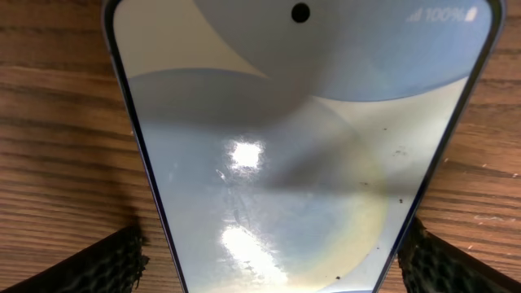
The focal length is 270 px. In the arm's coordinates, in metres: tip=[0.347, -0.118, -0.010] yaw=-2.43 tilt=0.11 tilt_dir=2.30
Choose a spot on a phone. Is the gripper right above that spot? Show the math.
Phone: at (295, 96)
Where the gripper would land: (258, 240)
Error right in the image ~ 0.009 m
Error up in the image ~ 0.055 m
Image right, in the arm's axes = (cos(yaw), sin(yaw)) = (cos(-2.43), sin(-2.43)) = (-0.757, -0.653)
Image up, in the arm's axes = (-sin(yaw), cos(yaw)) = (0.653, -0.757)
Move = error right * image right + error up * image up = 0.009 * (-0.757, -0.653) + 0.055 * (0.653, -0.757) = (0.029, -0.048) m
Goal = tip + move = (0.347, -0.118) + (0.029, -0.048) = (0.376, -0.166) m
Distance to move = sqrt(0.029**2 + (-0.048)**2) = 0.056 m
Lined up (within 0.02 m)? 0.056 >= 0.02, so no
